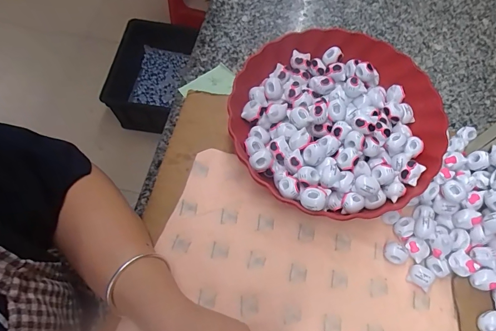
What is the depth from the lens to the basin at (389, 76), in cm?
40.3
